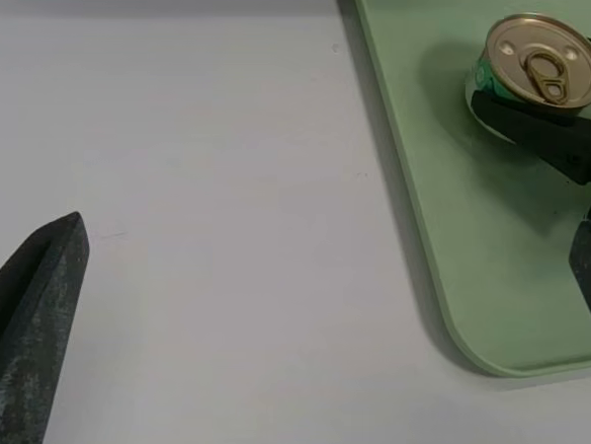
Query: In this image, is the point at (535, 283) over 20 centimeters away from the camera?
Result: yes
Query: In this image, is the point at (58, 147) over 20 centimeters away from the camera?
Result: yes
Query: In this image, is the point at (228, 292) over 50 centimeters away from the camera?
Result: no
Query: In this image, is the point at (235, 148) over 10 centimeters away from the camera?
Result: yes
Query: In this image, is the point at (429, 268) over 70 centimeters away from the camera?
Result: no
Query: In this image, is the point at (359, 85) over 24 centimeters away from the camera?
Result: yes
Query: The point at (511, 256) — depth? Tell me briefly.
Result: I'd estimate 34.0 centimeters.
Query: Estimate the true distance between the point at (511, 256) and the point at (359, 85). Tell me briefly.
Result: I'd say 12.4 centimeters.
